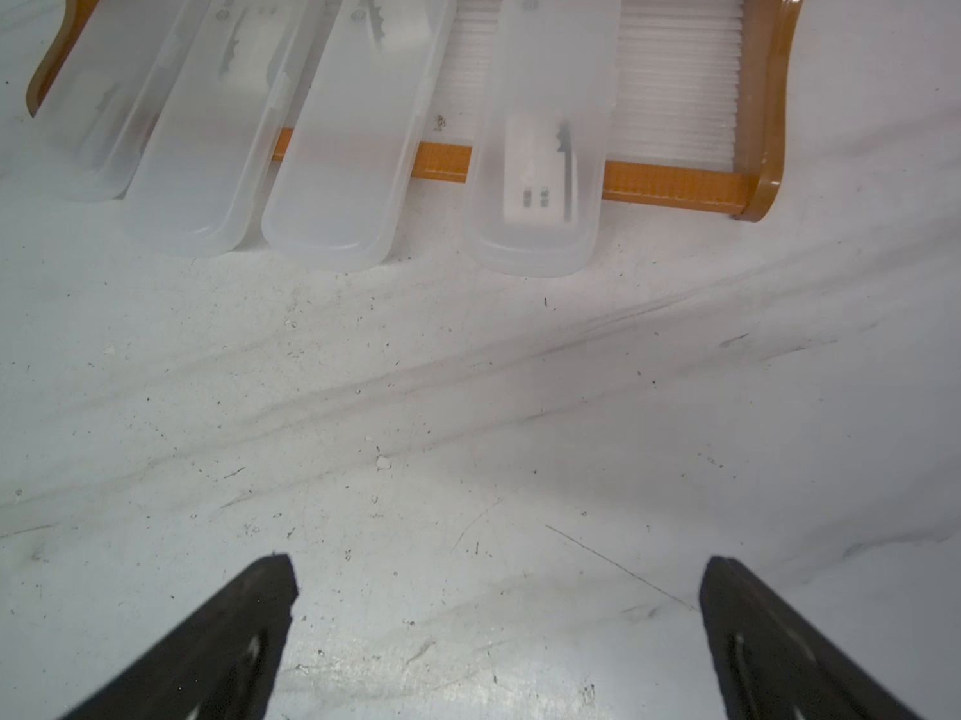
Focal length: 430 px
In the left-right direction, the frosted case at pixel (344, 171) is displaced from the claw by 9.5 centimeters left.
In the wrist view, the vertical jog that puts the tool tip in line with the frosted case at pixel (344, 171) is 5.5 centimeters up.
Along the tool axis, the frosted case at pixel (344, 171) sits beyond the tool tip by 20.5 centimeters.
